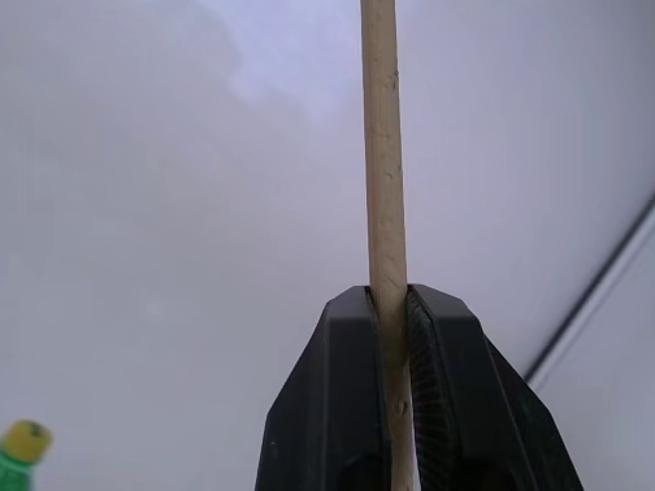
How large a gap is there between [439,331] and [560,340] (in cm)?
77.4

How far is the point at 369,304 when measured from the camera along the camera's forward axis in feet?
0.29

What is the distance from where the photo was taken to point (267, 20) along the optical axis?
54.6cm

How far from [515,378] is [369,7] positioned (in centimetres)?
7.8

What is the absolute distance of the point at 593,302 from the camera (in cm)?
75.8

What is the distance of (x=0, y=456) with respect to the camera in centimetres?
36.6

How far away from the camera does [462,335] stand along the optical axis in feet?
0.24

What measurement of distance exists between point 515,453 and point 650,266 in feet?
2.81

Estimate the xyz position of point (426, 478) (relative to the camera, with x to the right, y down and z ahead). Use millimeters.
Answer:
(14, 33, 71)

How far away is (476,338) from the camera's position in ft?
0.24

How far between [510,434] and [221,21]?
0.55m

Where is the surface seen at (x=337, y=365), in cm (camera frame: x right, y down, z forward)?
(0.1, 1.6, 6.9)

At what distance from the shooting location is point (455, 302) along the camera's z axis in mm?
87

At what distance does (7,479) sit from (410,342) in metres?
0.40

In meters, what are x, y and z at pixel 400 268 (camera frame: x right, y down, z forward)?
(0.014, 0.004, 0.098)

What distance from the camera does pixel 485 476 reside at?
0.194 ft

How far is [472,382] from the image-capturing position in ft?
0.22

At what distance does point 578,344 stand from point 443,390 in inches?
31.67
